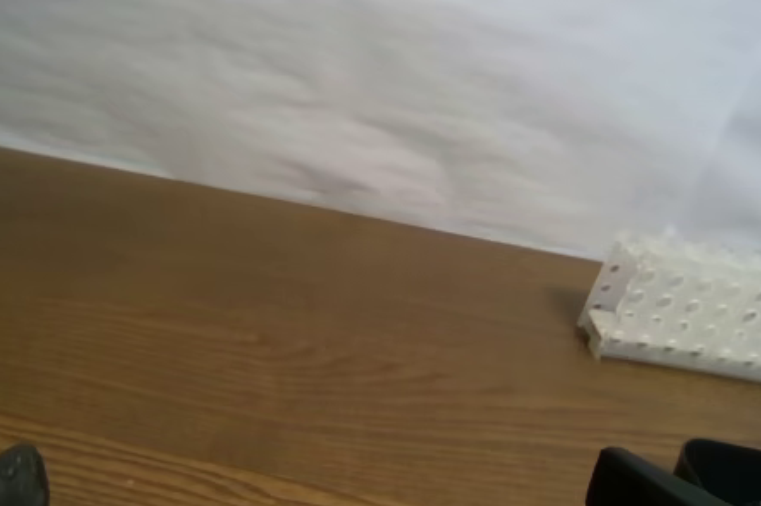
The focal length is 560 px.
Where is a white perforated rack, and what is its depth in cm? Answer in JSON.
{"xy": [706, 308], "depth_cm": 42.6}
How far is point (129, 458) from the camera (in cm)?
30.5
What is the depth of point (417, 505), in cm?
30.4
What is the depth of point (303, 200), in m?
0.635
